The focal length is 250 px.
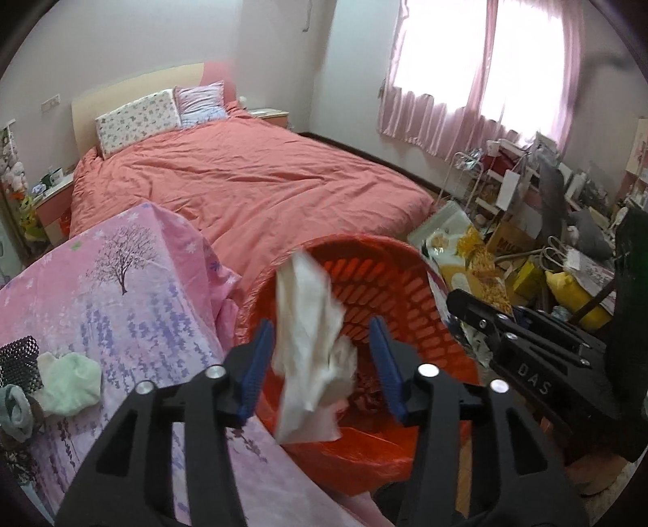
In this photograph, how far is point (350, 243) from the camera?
0.312 meters

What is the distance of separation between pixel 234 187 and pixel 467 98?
1.977 metres

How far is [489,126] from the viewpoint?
145.4 cm

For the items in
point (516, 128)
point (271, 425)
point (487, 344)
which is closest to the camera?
point (487, 344)

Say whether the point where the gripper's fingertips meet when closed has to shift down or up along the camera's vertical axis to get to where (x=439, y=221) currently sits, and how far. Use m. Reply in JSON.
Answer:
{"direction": "up", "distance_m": 0.070}

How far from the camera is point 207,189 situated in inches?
33.96

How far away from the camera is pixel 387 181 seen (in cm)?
104.6

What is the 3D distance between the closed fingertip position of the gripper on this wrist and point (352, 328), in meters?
0.319

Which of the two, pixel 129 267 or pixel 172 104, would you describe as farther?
pixel 172 104

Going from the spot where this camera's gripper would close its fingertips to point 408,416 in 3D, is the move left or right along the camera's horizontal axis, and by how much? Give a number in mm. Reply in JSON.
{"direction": "right", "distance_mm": 27}

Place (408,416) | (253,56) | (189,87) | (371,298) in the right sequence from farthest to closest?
1. (253,56)
2. (189,87)
3. (371,298)
4. (408,416)

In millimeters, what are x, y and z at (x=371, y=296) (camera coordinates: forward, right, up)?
(373, 75, -47)

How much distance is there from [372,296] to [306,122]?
305.5 centimetres

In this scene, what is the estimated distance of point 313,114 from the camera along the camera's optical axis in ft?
8.891

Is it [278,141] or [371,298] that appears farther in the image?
[278,141]

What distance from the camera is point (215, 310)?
1.478 feet

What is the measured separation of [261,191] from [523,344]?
0.917 metres

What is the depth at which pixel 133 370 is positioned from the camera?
0.150 m

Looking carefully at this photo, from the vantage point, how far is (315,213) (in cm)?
78.4

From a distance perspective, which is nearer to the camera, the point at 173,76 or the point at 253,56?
the point at 173,76

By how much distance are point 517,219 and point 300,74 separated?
2.647 meters

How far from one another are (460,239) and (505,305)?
0.199 feet

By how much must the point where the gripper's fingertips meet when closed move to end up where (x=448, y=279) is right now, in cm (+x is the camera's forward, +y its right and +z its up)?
(3.5, 9.2, 2.4)

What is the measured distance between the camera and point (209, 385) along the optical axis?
66mm

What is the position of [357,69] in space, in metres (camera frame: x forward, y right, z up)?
(2.029, 0.372, 2.088)

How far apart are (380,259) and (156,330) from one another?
0.278 meters

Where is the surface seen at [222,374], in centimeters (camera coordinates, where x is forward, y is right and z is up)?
(7.2, -3.3, -3.6)
